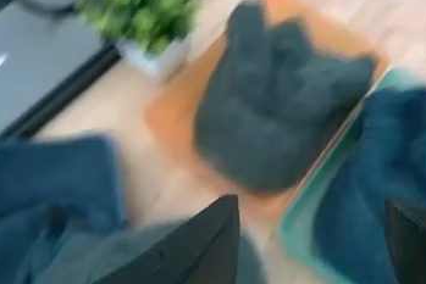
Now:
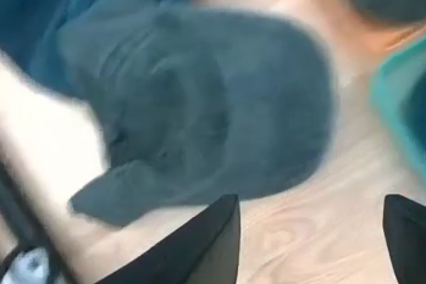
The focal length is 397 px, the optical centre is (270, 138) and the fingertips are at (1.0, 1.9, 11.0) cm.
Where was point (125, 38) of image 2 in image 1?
[92, 269]
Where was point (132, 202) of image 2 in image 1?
out of view
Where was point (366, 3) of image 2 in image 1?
[257, 184]
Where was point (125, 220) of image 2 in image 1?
out of view
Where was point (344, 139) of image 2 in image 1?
out of view
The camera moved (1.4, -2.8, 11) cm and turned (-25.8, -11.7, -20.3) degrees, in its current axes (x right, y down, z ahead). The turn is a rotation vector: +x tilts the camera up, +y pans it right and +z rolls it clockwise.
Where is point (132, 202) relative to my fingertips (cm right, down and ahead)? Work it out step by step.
Match in image 1: out of view, so can't triangulate
Estimated depth ≈ 31.4 cm
Right of the camera = (x - centre x) × depth / focal length = (132 - 270) × 31.4 / 397 = -10.9 cm
Down from the camera = (y - centre y) × depth / focal length = (202 - 138) × 31.4 / 397 = 5.1 cm
Offset = (right, down, depth) - fingertips = (-10.9, 5.1, 31.4) - (1.0, 1.9, 11.0) = (-11.9, 3.2, 20.4) cm
Between the fingers? no
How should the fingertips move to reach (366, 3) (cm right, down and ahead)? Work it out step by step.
Match in image 1: (257, 184)
Lens distortion: small
Corrected for the turn = (257, 184) rotated by (25.8, 11.7, 20.3) degrees = (357, 10)
Shift in x = 357 - 366 = -9 px, too small to triangulate
Estimated depth ≈ 32.1 cm
Right of the camera ≈ 7.8 cm
Down from the camera ≈ -11.1 cm
Offset = (right, down, depth) - fingertips = (7.8, -11.1, 32.1) - (1.0, 1.9, 11.0) = (6.8, -13.0, 21.1) cm
Between the fingers? no
